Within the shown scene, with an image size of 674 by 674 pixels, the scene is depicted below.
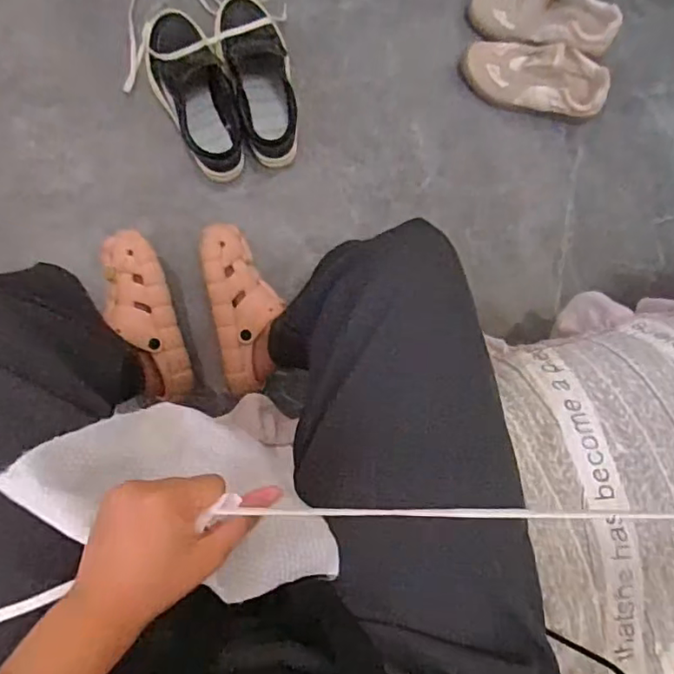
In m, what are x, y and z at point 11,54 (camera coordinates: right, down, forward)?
(-0.467, -0.405, 0.857)

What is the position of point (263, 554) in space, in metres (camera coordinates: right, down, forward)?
(-0.048, 0.142, 0.371)

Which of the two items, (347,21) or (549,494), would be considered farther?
(347,21)

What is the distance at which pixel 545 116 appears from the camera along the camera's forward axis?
941mm

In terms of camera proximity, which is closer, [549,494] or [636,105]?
[549,494]

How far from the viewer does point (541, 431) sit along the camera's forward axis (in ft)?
1.619

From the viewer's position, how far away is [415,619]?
37.3 centimetres

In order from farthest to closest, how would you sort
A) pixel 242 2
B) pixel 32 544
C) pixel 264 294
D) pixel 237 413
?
pixel 242 2 → pixel 264 294 → pixel 237 413 → pixel 32 544

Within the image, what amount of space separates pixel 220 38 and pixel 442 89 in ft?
1.132

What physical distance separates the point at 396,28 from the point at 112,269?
0.586 m

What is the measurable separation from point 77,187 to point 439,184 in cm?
54.8

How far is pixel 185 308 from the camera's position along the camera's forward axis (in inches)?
36.25

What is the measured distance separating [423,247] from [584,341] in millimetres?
210

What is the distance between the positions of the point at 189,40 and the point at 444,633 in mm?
863

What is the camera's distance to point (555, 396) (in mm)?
507

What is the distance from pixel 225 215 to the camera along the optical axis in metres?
0.917

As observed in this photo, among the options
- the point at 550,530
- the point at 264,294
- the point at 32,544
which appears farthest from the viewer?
the point at 264,294

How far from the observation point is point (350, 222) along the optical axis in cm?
91.6

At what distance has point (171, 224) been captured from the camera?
2.988 ft

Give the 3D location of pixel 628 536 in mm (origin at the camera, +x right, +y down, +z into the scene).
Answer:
(241, 165, 468)

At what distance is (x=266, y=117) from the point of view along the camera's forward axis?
90.1 centimetres

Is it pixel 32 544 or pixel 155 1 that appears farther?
pixel 155 1

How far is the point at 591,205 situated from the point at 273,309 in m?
0.558
